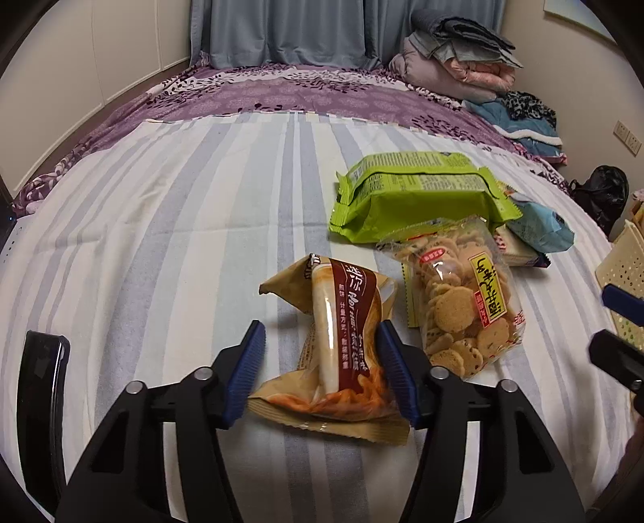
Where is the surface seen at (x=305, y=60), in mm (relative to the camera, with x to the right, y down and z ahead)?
(-76, -1096, 1003)

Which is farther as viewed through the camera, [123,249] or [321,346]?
[123,249]

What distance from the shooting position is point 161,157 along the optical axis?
26.3cm

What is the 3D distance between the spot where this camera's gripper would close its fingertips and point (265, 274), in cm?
5.5

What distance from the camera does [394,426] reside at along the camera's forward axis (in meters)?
0.090

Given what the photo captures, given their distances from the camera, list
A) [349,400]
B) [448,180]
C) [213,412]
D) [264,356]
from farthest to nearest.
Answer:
1. [448,180]
2. [264,356]
3. [349,400]
4. [213,412]

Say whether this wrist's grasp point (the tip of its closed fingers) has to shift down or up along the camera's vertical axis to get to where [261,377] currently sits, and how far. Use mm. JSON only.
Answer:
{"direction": "down", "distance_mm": 27}

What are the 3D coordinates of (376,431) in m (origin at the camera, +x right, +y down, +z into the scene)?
(0.025, 0.072, 0.087)

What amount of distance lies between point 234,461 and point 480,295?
6.02 inches

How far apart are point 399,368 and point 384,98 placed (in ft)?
3.067

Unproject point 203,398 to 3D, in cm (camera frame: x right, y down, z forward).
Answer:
(-3.7, 4.3, 6.4)

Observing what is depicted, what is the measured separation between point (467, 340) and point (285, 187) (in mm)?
193

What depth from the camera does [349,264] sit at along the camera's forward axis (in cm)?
11.2

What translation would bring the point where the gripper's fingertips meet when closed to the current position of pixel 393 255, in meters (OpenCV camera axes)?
(0.042, -0.039, 0.004)

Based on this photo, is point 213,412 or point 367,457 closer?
point 213,412

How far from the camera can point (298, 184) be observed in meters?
0.226

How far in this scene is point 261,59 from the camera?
94.8cm

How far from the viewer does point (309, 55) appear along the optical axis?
0.988 metres

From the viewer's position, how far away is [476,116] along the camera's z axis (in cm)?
84.4

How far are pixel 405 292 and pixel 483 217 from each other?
82 mm

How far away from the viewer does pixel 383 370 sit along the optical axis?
9.5 cm

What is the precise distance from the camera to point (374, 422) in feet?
0.291

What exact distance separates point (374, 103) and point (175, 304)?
800 mm

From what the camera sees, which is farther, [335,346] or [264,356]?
[264,356]

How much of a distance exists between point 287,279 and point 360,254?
0.251ft

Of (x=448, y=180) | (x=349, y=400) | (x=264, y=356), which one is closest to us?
(x=349, y=400)

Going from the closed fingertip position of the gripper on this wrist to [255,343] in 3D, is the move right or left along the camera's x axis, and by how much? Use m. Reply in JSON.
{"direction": "left", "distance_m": 0.029}
